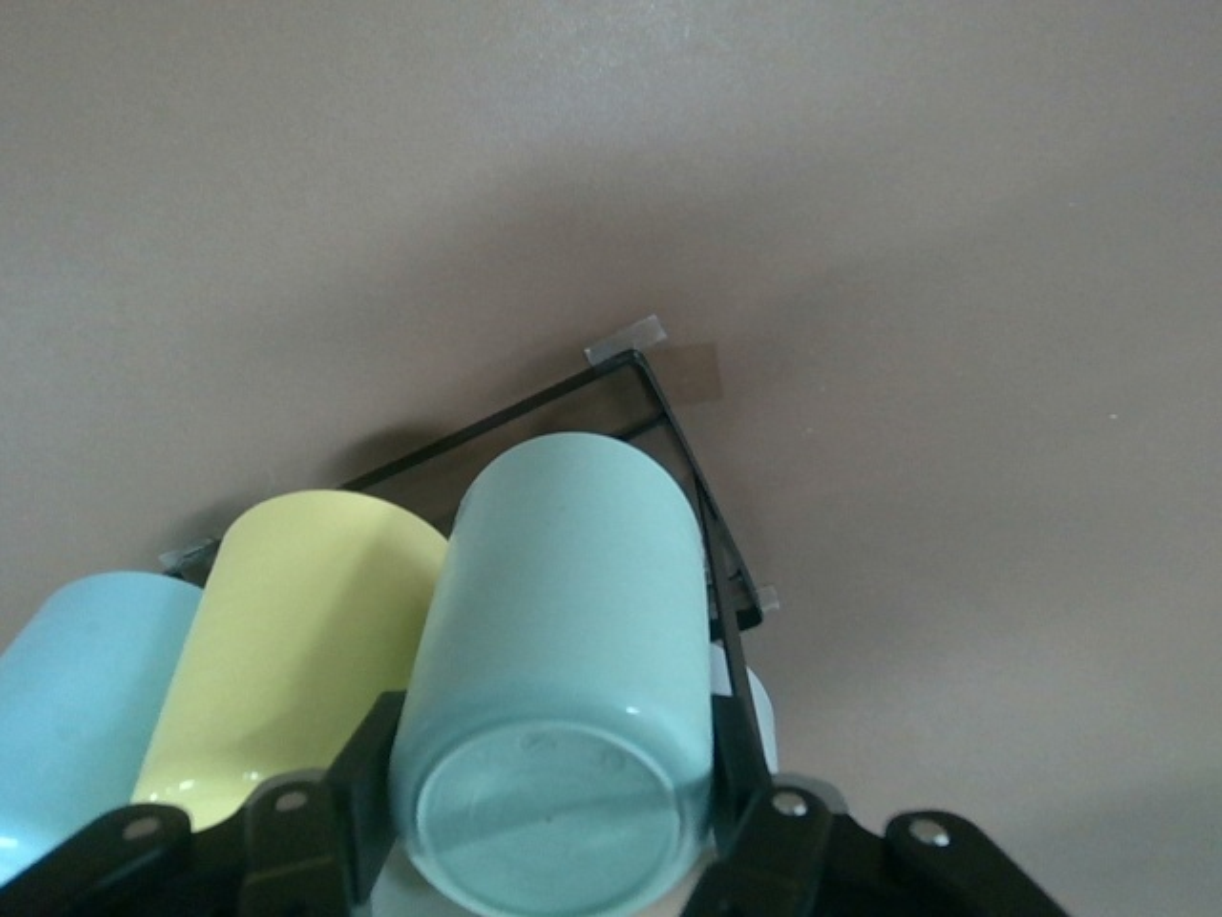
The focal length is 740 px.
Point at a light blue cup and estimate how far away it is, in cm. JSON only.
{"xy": [554, 755], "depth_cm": 11.8}
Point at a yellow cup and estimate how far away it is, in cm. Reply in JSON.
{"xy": [308, 625], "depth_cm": 17.7}
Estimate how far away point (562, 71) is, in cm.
24.2
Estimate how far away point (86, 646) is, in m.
0.20
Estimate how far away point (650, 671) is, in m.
0.13
